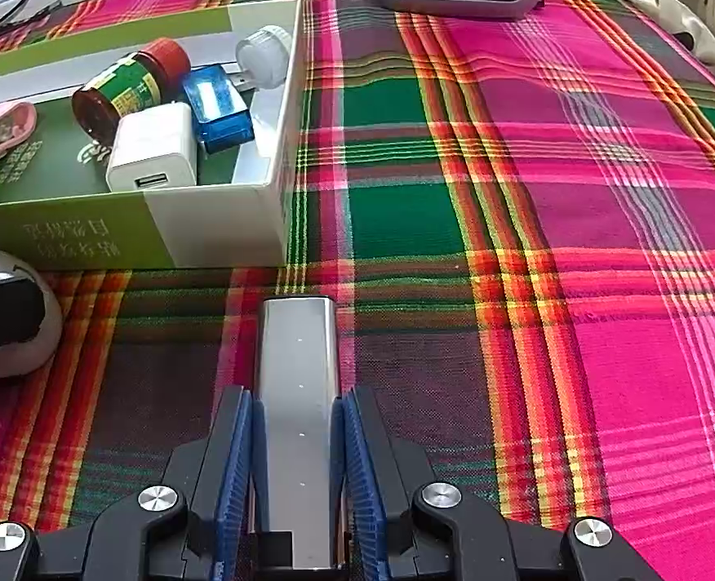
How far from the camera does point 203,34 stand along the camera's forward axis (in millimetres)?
227

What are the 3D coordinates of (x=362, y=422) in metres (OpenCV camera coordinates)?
(0.001, 0.028, 0.103)

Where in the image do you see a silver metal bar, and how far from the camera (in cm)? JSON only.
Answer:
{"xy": [298, 373], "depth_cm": 12.4}

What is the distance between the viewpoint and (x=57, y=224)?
14.0 centimetres

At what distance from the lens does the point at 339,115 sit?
0.212m

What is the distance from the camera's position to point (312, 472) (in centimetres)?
10.6

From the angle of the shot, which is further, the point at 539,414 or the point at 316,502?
the point at 539,414

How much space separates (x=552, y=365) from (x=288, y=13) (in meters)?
0.200

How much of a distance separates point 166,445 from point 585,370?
0.120 meters

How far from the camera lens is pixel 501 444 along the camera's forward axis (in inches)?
4.88

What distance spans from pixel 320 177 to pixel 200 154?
0.053 meters

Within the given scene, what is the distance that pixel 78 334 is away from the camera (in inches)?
5.69

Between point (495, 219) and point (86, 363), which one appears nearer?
point (86, 363)

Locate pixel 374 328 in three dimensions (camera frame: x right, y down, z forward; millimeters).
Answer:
(5, 11, 145)

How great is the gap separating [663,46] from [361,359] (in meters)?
0.324

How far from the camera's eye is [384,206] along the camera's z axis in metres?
0.176

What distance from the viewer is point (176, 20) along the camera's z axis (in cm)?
22.0

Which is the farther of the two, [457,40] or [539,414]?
[457,40]
